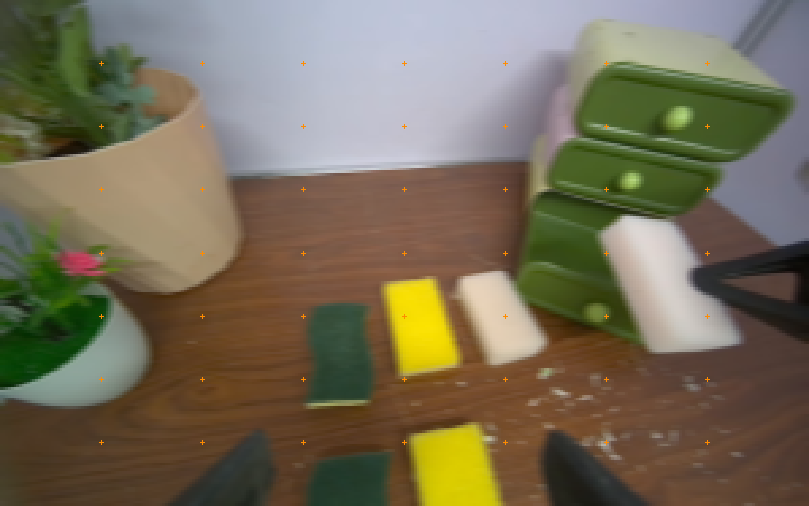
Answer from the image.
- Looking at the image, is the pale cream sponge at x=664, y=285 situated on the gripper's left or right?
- Right
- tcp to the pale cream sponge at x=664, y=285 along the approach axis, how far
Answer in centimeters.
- 14.4 centimetres
